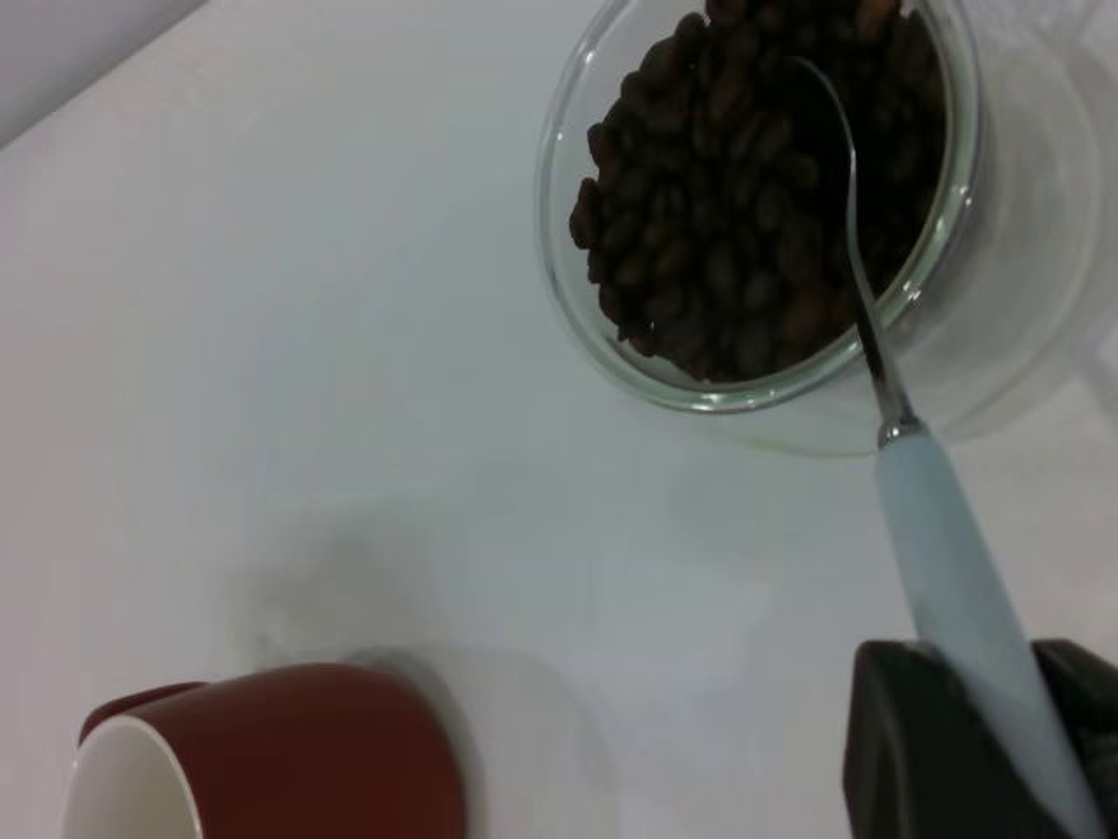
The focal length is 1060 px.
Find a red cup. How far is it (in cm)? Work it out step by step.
Position in the image: (308, 750)
Edges: (79, 751), (451, 751)
Apparent size = 451 - 79 = 372 px
Physical size ≈ 10.4 cm
Depth = focal length × physical size / apparent size = 1060 × 10.4 / 372 = 29.6 cm
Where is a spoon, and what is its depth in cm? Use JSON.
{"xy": [961, 607], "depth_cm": 12.1}
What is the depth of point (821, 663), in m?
0.252
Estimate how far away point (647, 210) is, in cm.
20.7
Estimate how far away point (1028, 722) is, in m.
0.112
